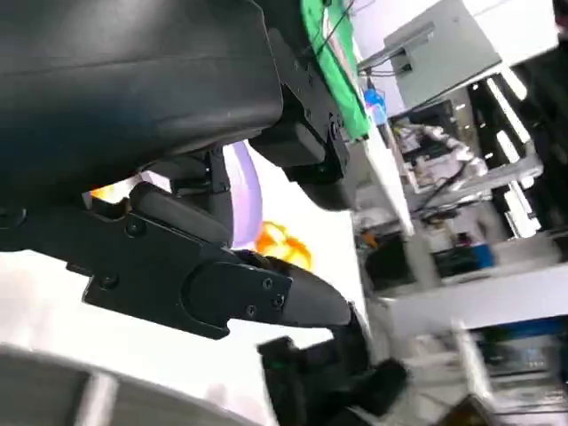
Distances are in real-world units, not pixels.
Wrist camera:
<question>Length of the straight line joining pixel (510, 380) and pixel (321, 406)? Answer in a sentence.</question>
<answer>Pixel (510, 380) and pixel (321, 406) sit about 5.13 m from each other.</answer>
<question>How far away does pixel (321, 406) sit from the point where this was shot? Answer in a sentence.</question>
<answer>Looking through the camera, pixel (321, 406) is about 0.22 m away.</answer>
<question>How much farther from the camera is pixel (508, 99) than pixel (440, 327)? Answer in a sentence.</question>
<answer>The front-to-back separation from pixel (440, 327) back to pixel (508, 99) is 1.16 m.</answer>
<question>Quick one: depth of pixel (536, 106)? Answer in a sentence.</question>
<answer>From the lens, pixel (536, 106) is about 4.18 m away.</answer>
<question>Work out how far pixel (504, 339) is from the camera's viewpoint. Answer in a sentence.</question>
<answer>Measured from the camera, pixel (504, 339) is 4.18 m away.</answer>
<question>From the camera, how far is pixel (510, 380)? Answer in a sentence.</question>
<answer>The range from the camera to pixel (510, 380) is 4.18 m.</answer>
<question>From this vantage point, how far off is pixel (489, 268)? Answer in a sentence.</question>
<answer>In camera coordinates, pixel (489, 268) has a depth of 4.58 m.</answer>
